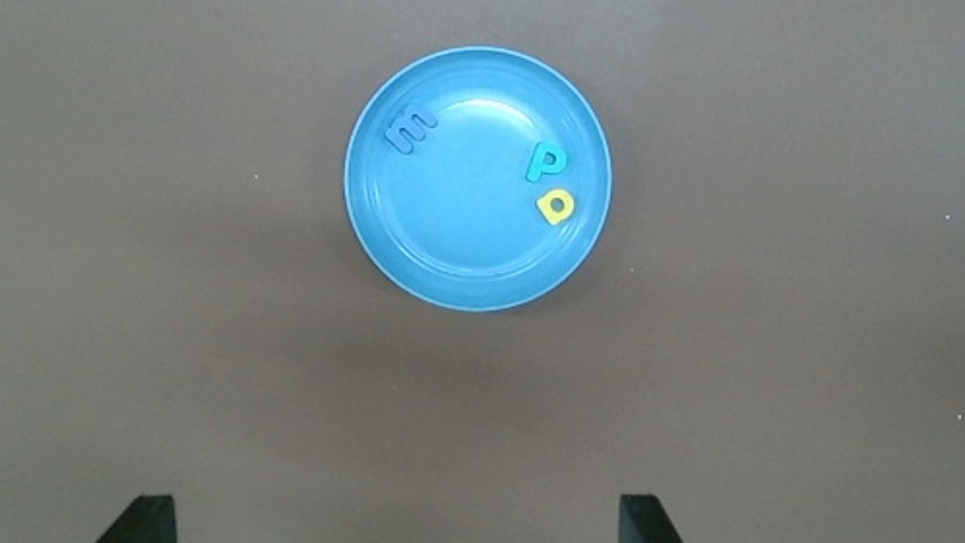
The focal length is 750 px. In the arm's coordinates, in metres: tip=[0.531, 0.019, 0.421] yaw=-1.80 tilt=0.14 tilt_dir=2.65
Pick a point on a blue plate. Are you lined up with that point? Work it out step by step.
Blue plate: at (477, 181)
Going straight down, the gripper lands at: (453, 188)
Error right in the picture ≈ 0.018 m
Error up in the picture ≈ 0.005 m
Picture right, in the arm's axes = (cos(yaw), sin(yaw)) = (cos(-1.80), sin(-1.80)) = (-0.227, -0.974)
Picture up, in the arm's axes = (-sin(yaw), cos(yaw)) = (0.974, -0.227)
Move = error right · picture right + error up · picture up = 0.018 · (-0.227, -0.974) + 0.005 · (0.974, -0.227) = (0.001, -0.019) m
New position = tip + move = (0.531, 0.019) + (0.001, -0.019) = (0.532, 0.000) m
Length of the move = √(0.001² + (-0.019)²) = 0.019 m
Lined up (within 0.02 m)? 0.019 < 0.02, so yes
